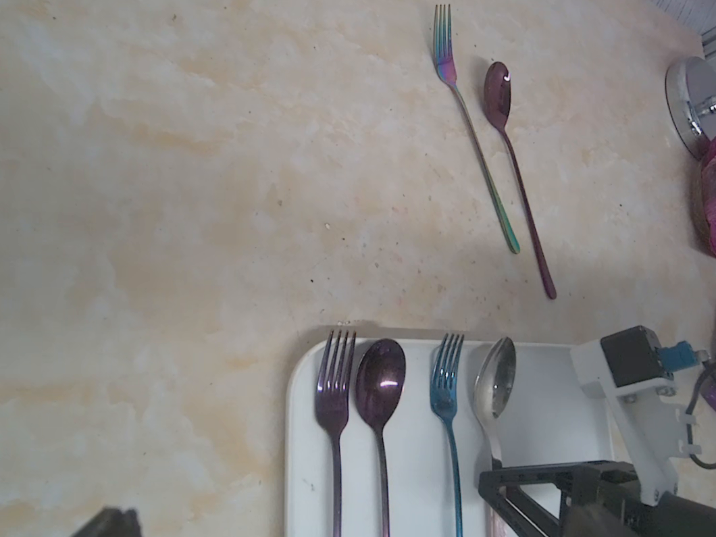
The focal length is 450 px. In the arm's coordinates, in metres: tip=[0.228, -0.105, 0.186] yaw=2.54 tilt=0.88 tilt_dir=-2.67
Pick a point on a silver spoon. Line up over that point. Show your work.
Silver spoon: at (496, 378)
Spot straight below the gripper: (167, 433)
Error right in the picture ≈ 0.222 m
Error up in the picture ≈ 0.026 m
Picture right, in the arm's axes = (cos(yaw), sin(yaw)) = (cos(2.54), sin(2.54)) = (-0.824, 0.566)
Picture up, in the arm's axes = (-sin(yaw), cos(yaw)) = (-0.566, -0.824)
Move = error right × picture right + error up × picture up = 0.222 × (-0.824, 0.566) + 0.026 × (-0.566, -0.824) = (-0.198, 0.104) m
New position = tip + move = (0.228, -0.105) + (-0.198, 0.104) = (0.030, -0.001) m
Length of the move = √((-0.198)² + 0.104²) = 0.224 m
Lined up before the move (within 0.02 m)? 0.224 ≥ 0.02, so no
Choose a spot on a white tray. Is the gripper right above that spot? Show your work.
White tray: at (554, 423)
Spot straight below the gripper: (167, 433)
Error right in the picture ≈ 0.302 m
Error up in the picture ≈ -0.006 m, ignoring height (the point only appears above the landing spot because of the viewpoint)
Picture right, in the arm's axes = (cos(yaw), sin(yaw)) = (cos(2.54), sin(2.54)) = (-0.824, 0.566)
Picture up, in the arm's axes = (-sin(yaw), cos(yaw)) = (-0.566, -0.824)
Move = error right × picture right + error up × picture up = 0.302 × (-0.824, 0.566) + (-0.006) × (-0.566, -0.824) = (-0.245, 0.176) m
New position = tip + move = (0.228, -0.105) + (-0.245, 0.176) = (-0.017, 0.071) m
Length of the move = √((-0.245)² + 0.176²) = 0.302 m
Lined up (within 0.02 m)? 0.302 ≥ 0.02, so no
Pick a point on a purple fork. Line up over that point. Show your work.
Purple fork: at (338, 355)
Spot straight below the gripper: (167, 433)
Error right in the picture ≈ 0.097 m
Error up in the picture ≈ 0.040 m
Picture right, in the arm's axes = (cos(yaw), sin(yaw)) = (cos(2.54), sin(2.54)) = (-0.824, 0.566)
Picture up, in the arm's axes = (-sin(yaw), cos(yaw)) = (-0.566, -0.824)
Move = error right × picture right + error up × picture up = 0.097 × (-0.824, 0.566) + 0.040 × (-0.566, -0.824) = (-0.103, 0.022) m
New position = tip + move = (0.228, -0.105) + (-0.103, 0.022) = (0.125, -0.083) m
Length of the move = √((-0.103)² + 0.022²) = 0.105 m
Lined up before the move (within 0.02 m)? 0.105 ≥ 0.02, so no
